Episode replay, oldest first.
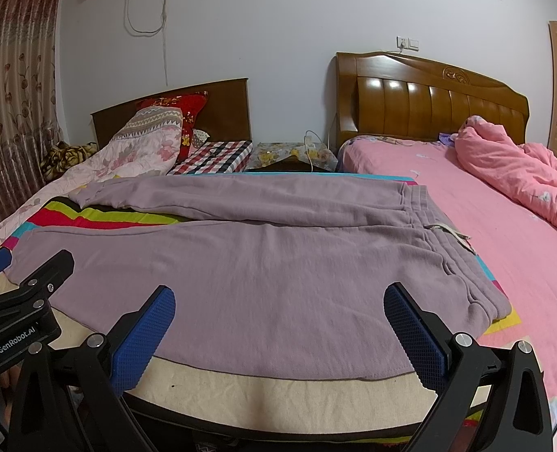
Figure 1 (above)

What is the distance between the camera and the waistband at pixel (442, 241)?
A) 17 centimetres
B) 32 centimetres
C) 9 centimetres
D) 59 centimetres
B) 32 centimetres
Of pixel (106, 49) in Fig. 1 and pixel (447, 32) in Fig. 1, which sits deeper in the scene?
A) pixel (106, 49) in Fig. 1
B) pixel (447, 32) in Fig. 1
A) pixel (106, 49) in Fig. 1
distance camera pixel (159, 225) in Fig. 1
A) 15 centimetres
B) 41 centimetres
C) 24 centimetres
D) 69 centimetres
B) 41 centimetres
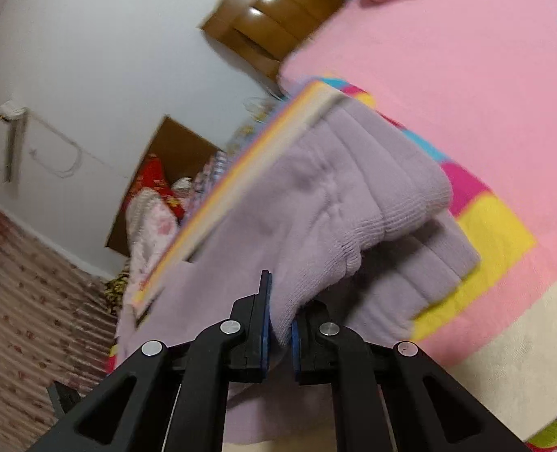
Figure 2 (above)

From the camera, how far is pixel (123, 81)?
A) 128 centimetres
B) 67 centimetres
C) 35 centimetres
A) 128 centimetres
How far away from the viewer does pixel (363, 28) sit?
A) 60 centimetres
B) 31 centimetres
A) 60 centimetres
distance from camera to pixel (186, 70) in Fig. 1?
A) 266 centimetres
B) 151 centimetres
B) 151 centimetres
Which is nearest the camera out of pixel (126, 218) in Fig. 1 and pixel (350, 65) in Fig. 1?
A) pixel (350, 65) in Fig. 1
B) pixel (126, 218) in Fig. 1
B) pixel (126, 218) in Fig. 1
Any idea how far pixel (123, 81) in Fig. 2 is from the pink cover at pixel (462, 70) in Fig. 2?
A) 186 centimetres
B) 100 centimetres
A) 186 centimetres
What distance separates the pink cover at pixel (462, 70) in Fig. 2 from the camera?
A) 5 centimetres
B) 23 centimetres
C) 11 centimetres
B) 23 centimetres
